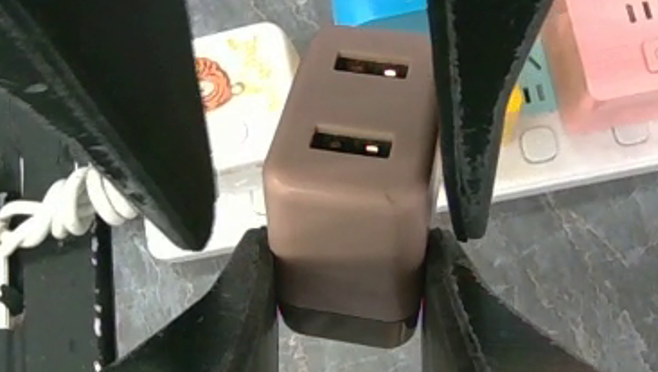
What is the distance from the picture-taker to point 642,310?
36.0cm

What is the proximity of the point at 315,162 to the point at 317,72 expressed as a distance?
0.020 meters

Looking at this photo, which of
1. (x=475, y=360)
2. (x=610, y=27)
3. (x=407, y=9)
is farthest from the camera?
(x=610, y=27)

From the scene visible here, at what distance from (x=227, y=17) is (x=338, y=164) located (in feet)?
1.020

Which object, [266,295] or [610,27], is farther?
[610,27]

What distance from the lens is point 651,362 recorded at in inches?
14.01

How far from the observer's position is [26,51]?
0.092 m

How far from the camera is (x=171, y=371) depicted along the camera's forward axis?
0.084m

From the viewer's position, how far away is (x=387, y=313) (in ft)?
0.438

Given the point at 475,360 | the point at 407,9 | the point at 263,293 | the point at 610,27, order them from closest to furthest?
the point at 475,360, the point at 263,293, the point at 407,9, the point at 610,27

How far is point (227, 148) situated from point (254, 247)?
17.8cm

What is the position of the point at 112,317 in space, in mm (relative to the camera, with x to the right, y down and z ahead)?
(-108, 66, 399)

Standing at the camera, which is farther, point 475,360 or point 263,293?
point 263,293

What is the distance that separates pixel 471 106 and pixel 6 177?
36.7 cm

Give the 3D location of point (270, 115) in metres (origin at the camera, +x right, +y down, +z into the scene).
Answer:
(-0.022, -0.028, 0.307)

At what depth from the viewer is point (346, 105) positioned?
0.125 meters

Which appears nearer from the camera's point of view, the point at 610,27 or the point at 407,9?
the point at 407,9

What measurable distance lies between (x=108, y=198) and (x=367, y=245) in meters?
0.280

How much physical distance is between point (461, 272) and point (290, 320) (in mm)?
37

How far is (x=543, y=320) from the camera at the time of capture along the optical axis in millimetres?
365

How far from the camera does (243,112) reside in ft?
1.011

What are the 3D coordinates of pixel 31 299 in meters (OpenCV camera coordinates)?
(-0.150, 0.057, 0.403)

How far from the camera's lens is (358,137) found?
0.397ft
